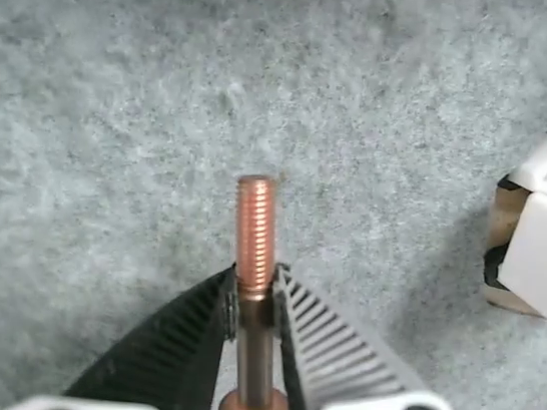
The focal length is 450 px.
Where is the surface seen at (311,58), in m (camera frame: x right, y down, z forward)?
(0.015, -0.060, 0.186)

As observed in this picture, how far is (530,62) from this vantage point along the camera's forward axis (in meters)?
0.225

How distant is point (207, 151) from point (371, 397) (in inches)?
5.19

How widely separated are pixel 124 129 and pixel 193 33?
4.6 cm

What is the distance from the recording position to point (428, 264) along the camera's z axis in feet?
0.839

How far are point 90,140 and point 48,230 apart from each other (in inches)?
1.73

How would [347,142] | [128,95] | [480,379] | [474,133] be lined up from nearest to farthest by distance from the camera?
[128,95]
[347,142]
[474,133]
[480,379]

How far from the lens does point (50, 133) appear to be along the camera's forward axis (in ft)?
0.563

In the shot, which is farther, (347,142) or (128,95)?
(347,142)

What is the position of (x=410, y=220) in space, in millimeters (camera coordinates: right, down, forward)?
(71, 8, 238)

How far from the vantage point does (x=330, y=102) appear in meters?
0.197

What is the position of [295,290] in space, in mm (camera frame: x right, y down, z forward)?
(5, 22, 116)

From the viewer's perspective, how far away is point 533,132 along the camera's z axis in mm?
241

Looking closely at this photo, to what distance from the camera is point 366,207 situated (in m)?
0.226

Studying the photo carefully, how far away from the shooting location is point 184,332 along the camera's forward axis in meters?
0.099

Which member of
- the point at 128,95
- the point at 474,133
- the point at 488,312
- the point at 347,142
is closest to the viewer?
the point at 128,95

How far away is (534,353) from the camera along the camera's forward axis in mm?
323

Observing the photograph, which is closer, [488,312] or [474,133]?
[474,133]

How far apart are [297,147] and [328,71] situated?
3.5 centimetres

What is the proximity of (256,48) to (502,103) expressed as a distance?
132 mm

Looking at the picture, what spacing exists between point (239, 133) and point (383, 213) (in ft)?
0.289

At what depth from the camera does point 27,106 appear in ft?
0.543

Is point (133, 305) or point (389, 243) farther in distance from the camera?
point (389, 243)
